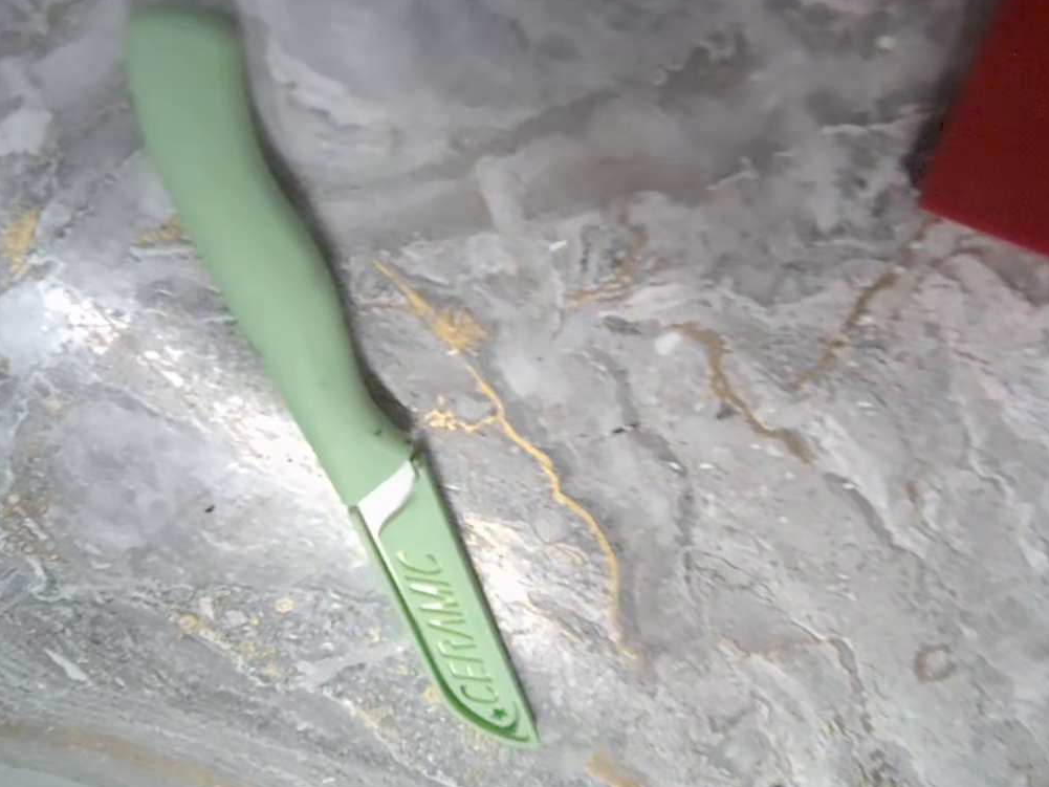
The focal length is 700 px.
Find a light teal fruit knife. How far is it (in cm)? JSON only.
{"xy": [189, 74], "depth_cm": 11.6}
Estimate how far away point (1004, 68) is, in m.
0.11
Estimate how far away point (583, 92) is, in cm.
12.4
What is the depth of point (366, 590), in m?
0.17
